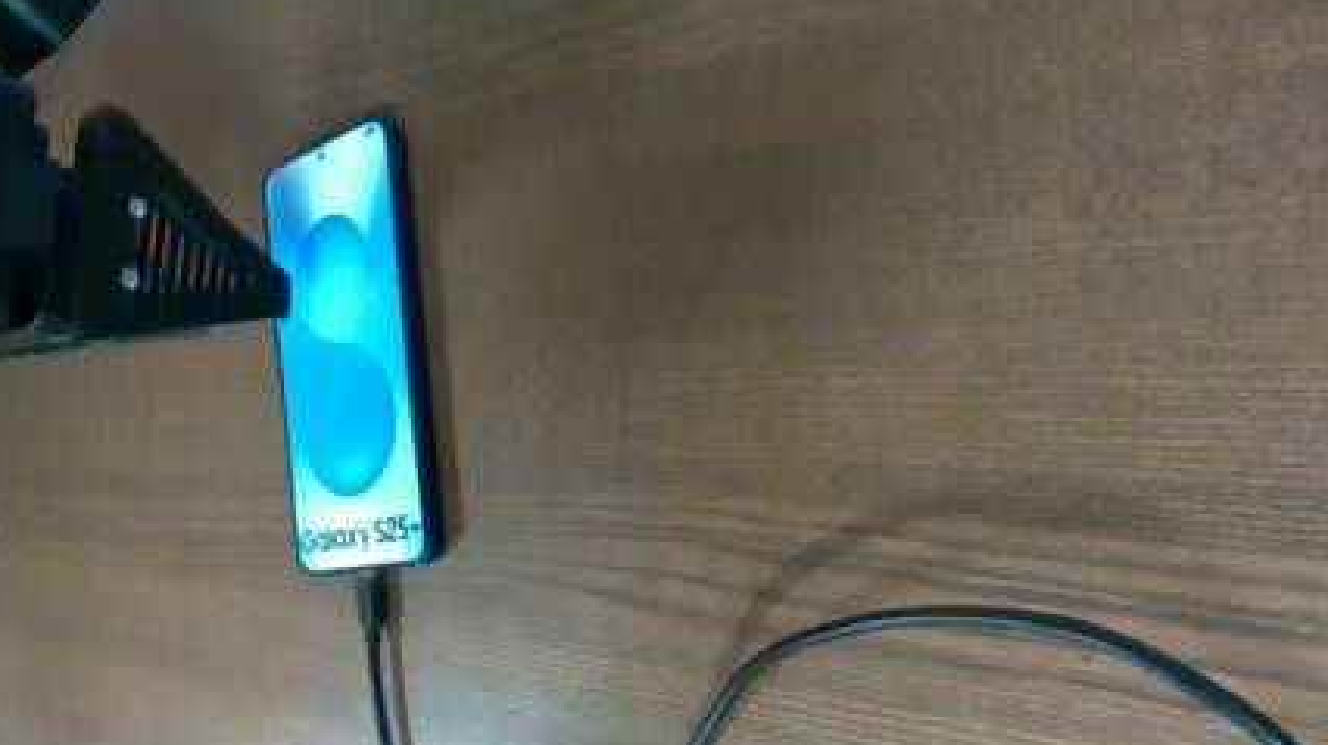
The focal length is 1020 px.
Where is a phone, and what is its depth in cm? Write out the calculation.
Location: (341, 197)
Opposite edges: (331, 142), (372, 567)
Apparent size = sqrt((372 - 331)**2 + (567 - 142)**2) = 427 px
Physical size ~ 15.6 cm
Depth = focal length * physical size / apparent size = 1020 * 15.6 / 427 = 37.3 cm
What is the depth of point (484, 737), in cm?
35.1
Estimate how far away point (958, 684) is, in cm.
25.8
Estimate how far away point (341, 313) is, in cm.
37.0
